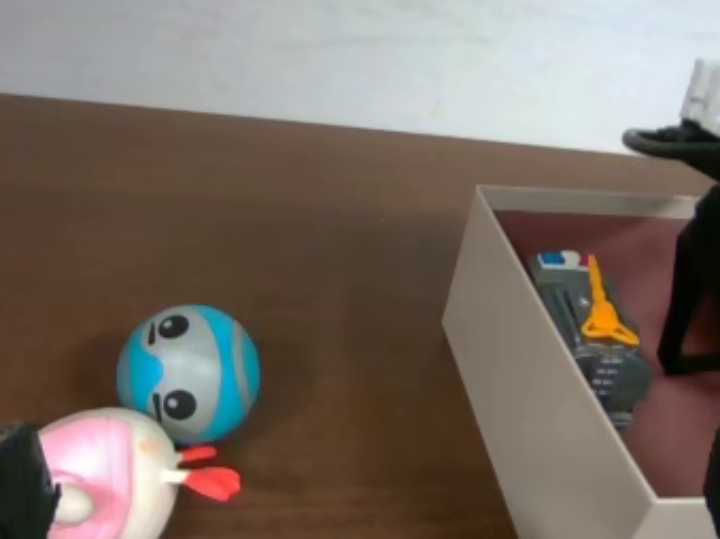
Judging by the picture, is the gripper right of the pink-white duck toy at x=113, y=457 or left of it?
right

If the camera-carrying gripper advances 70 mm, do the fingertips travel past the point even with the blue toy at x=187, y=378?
no

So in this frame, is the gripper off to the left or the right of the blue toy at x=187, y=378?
right

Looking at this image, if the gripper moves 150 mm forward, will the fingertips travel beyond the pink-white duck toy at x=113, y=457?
yes

